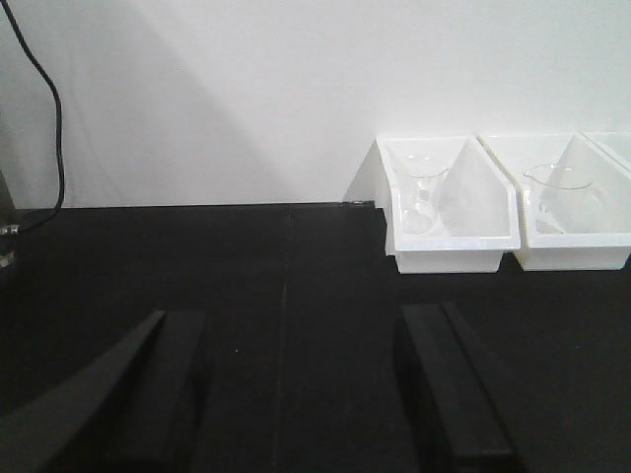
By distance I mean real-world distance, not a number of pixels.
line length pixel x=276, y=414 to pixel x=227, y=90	46.6 cm
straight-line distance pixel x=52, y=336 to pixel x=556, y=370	54.6 cm
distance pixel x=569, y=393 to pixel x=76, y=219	71.8 cm
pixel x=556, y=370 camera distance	49.7 cm
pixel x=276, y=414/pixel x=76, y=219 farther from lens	pixel x=76, y=219
